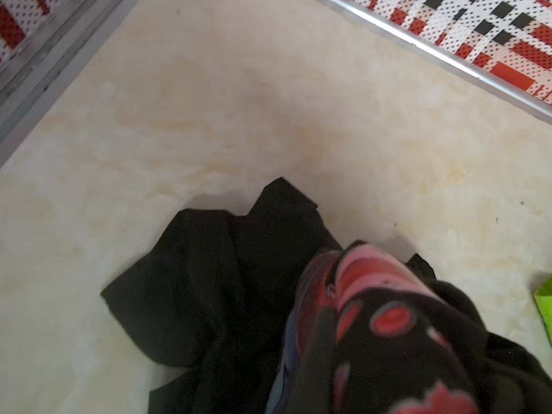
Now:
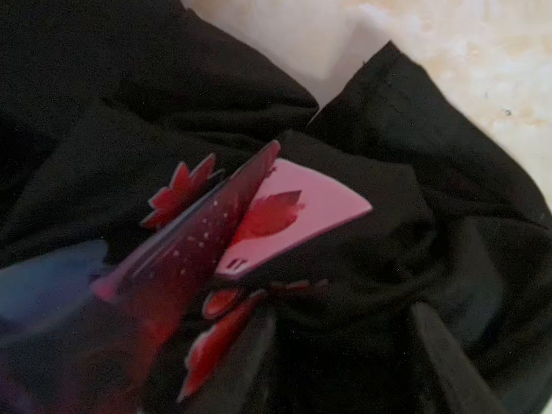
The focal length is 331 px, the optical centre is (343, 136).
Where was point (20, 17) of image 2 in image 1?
[275, 244]
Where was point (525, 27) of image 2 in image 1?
[478, 254]
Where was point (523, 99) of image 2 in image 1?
[476, 296]
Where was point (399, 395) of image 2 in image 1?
moved
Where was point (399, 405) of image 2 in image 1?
moved
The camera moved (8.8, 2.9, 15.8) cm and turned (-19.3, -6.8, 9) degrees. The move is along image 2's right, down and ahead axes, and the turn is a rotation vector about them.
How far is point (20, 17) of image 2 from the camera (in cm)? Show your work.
Match in image 1: (275, 244)
Lens distortion: small, but non-square pixels can throw off triangulation
Depth by eye ≈ 10.5 cm
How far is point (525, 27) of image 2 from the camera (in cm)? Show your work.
Match in image 1: (478, 254)
Lens distortion: small, but non-square pixels can throw off triangulation
Depth by eye ≈ 18.6 cm
